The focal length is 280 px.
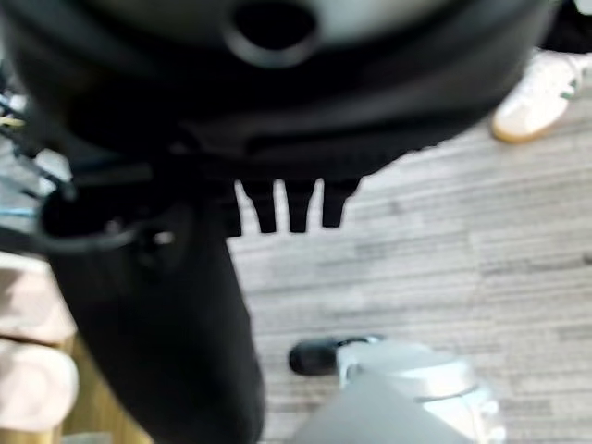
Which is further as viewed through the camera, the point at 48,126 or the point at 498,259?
the point at 498,259

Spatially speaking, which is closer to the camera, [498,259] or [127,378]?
[127,378]

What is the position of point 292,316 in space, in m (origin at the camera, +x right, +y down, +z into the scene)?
(-0.005, 0.172, 0.557)

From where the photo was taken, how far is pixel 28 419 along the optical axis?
0.308 metres

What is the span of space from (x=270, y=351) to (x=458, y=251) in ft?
1.324

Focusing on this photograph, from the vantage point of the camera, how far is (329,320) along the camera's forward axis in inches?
21.11

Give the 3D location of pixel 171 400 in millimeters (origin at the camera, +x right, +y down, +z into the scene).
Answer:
(-32, 45, 73)

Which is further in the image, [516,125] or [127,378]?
[516,125]

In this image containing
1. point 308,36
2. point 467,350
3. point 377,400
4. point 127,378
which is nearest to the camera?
point 308,36

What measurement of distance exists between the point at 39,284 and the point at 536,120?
33.25 inches

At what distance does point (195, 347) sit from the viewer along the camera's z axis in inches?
2.71

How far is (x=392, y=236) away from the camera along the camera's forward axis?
54.8 centimetres

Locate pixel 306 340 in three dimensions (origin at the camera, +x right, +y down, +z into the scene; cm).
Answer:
(2.2, 21.2, 53.7)

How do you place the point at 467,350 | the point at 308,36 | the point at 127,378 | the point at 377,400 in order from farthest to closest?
the point at 467,350 → the point at 377,400 → the point at 127,378 → the point at 308,36

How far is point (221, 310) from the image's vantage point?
2.89 inches

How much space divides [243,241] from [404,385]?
0.482 m

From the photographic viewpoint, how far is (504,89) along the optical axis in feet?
0.165

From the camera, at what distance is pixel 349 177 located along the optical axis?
0.229ft

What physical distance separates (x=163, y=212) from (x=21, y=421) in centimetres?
44.0

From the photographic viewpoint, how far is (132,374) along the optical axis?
0.069m

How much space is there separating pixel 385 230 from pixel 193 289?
20.83 inches

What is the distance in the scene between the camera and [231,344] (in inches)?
3.03

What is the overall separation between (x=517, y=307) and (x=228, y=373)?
0.552 meters
